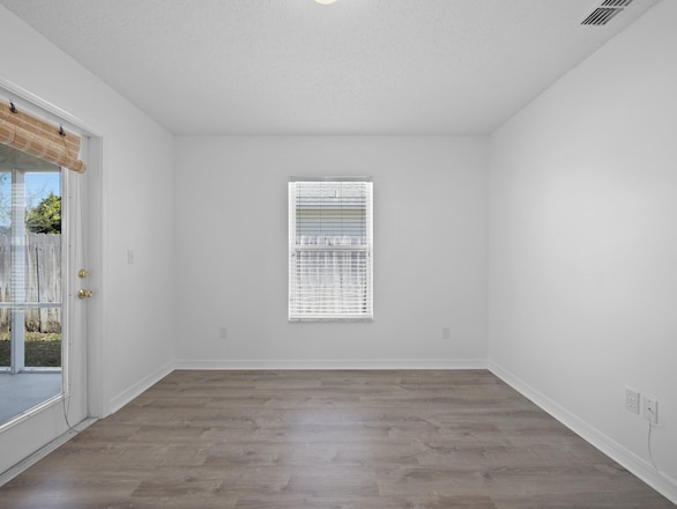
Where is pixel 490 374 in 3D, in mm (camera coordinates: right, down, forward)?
(1607, 1268, 4348)

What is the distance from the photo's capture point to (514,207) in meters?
3.96

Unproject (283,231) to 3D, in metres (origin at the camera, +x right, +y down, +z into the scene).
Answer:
(-0.62, -0.25, 4.57)

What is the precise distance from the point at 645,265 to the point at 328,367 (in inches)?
122

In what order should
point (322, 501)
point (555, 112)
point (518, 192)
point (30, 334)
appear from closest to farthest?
1. point (322, 501)
2. point (30, 334)
3. point (555, 112)
4. point (518, 192)

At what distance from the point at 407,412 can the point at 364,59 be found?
2.68 m

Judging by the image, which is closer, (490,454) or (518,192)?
(490,454)

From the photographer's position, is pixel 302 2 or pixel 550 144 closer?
pixel 302 2

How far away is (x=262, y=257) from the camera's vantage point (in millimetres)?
4558

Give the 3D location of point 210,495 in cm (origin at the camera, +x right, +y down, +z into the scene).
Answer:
(-67, 126, 212)

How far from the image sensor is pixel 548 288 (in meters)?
3.34

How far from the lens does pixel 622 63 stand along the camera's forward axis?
8.28 ft

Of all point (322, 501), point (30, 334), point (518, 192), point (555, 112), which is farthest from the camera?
point (518, 192)

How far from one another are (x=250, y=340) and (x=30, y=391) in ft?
7.27

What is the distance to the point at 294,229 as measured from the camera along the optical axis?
4.61m

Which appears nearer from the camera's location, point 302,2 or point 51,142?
point 302,2

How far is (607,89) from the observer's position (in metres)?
2.66

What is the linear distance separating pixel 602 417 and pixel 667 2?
243 cm

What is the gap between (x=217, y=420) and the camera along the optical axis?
3115 millimetres

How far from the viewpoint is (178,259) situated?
14.9 feet

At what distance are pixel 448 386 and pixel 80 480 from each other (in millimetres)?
2993

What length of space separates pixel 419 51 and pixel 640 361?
2334 millimetres

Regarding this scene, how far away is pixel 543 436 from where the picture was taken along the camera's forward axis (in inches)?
112
